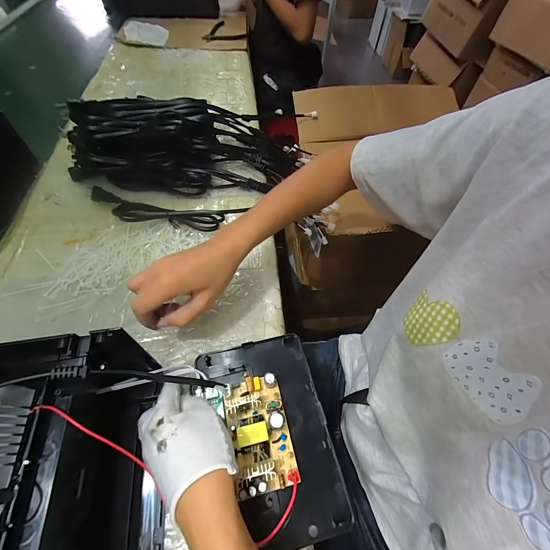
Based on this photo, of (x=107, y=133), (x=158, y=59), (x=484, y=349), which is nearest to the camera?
(x=484, y=349)

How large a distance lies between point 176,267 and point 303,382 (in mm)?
190

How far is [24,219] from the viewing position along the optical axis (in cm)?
44.0

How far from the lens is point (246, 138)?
540 mm

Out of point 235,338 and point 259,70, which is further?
point 259,70

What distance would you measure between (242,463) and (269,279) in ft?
0.741

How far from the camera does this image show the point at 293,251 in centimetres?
85.8

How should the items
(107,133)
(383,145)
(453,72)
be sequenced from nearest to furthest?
(383,145) → (107,133) → (453,72)

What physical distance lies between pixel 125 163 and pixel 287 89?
0.959 meters

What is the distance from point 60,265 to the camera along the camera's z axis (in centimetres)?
39.8

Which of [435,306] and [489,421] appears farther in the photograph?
[435,306]

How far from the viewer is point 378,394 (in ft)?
1.031

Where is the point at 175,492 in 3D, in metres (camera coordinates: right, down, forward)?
(-0.070, 0.152, 0.190)

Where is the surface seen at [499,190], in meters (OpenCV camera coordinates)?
(0.185, -0.070, 0.225)

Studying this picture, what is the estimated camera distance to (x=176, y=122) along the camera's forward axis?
1.467 feet

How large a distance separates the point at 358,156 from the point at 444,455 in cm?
34.2

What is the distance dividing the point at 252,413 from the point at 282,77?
4.260 feet

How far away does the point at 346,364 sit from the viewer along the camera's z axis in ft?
1.552

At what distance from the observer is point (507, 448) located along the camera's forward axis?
18.8 centimetres

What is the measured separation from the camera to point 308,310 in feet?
3.212

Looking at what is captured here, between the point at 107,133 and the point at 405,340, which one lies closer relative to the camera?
the point at 405,340

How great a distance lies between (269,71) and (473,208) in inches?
46.12

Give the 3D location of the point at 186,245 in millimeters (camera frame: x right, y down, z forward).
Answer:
(-139, -46, 430)
